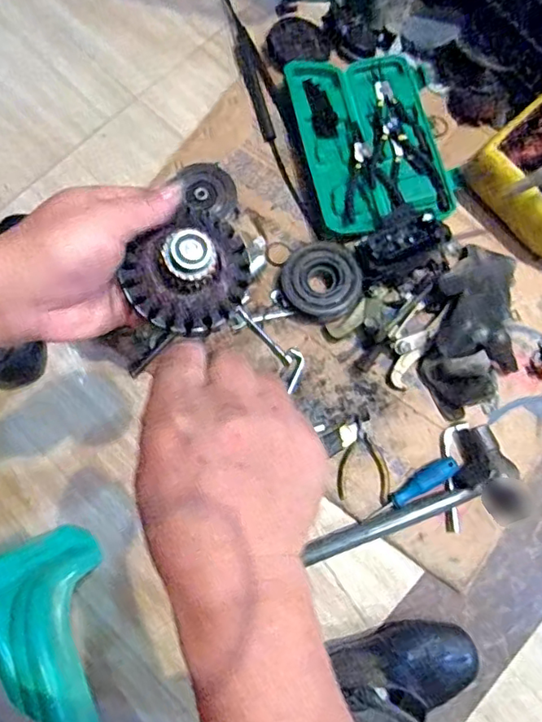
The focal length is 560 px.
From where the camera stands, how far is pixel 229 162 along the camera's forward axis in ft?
2.900

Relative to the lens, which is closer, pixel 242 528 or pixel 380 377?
pixel 242 528

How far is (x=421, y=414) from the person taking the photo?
2.588 ft

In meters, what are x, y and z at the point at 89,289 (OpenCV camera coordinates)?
(-0.100, -0.039, 0.309)

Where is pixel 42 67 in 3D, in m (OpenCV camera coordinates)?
(-0.374, -0.481, 0.925)

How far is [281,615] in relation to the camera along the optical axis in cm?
23.2

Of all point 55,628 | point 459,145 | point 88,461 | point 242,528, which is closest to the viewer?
point 242,528

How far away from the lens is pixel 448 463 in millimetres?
746

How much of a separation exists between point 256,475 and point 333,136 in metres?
0.759

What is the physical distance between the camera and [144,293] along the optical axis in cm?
33.9

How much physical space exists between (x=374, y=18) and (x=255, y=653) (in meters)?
0.990

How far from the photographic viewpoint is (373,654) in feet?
2.156

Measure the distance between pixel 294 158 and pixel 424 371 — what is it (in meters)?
0.392

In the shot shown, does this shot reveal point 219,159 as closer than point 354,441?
No

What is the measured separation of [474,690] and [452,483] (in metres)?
0.261

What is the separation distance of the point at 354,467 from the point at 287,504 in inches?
21.07

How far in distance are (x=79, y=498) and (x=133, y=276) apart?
0.516 meters

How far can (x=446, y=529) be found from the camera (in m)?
0.756

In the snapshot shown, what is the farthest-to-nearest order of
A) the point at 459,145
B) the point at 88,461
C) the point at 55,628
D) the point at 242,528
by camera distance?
the point at 459,145 > the point at 88,461 > the point at 55,628 > the point at 242,528

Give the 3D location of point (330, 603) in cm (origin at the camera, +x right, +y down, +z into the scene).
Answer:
(7.6, 31.5, 73.1)

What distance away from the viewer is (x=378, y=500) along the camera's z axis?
0.753 meters

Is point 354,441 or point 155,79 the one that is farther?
point 155,79

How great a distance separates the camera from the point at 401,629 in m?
0.712
